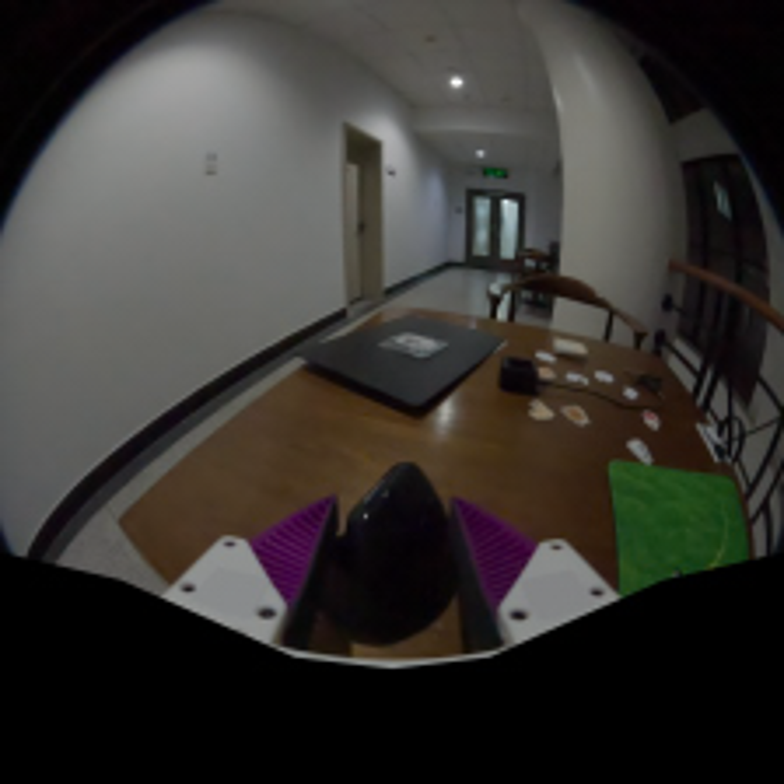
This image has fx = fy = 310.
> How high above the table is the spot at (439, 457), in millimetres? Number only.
0
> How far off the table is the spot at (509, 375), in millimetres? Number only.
21
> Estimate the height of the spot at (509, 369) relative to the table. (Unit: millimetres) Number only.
28
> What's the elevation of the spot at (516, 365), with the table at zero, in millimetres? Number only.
28
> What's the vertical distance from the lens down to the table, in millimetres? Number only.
193
